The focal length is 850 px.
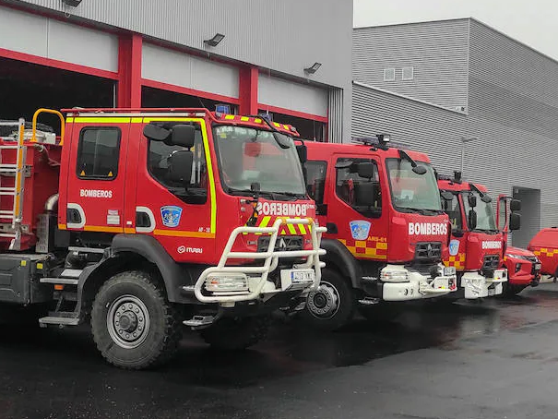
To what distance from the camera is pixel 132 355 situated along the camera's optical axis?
31.3ft

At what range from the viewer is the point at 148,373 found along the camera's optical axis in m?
9.47

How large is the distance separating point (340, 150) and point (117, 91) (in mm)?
6903

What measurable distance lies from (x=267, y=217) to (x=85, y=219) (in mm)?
2137

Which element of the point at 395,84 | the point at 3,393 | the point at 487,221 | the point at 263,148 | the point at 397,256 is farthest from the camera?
the point at 395,84

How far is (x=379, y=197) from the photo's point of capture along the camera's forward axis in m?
13.6

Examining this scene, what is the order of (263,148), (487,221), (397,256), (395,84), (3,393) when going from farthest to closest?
(395,84) > (487,221) > (397,256) > (263,148) > (3,393)

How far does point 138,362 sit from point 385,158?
613 centimetres

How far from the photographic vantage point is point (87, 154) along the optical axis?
1019 cm

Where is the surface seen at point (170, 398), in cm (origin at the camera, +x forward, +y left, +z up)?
(826, 101, -179)

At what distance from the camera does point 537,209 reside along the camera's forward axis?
41.4 metres

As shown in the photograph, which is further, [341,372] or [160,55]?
[160,55]

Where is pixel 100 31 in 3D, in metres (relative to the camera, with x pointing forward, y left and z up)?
(18.60, 3.76, 3.80)

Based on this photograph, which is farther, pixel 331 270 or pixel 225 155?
pixel 331 270

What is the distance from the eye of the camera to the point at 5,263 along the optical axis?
1048cm

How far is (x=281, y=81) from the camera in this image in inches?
922

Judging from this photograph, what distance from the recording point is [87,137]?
33.4ft

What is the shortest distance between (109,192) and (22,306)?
2.80m

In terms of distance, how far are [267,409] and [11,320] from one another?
6593 millimetres

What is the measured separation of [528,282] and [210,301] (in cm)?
1239

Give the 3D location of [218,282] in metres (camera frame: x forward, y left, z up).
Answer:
(9.21, 0.63, -0.78)

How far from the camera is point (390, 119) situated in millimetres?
28570

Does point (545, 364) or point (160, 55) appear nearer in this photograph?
point (545, 364)
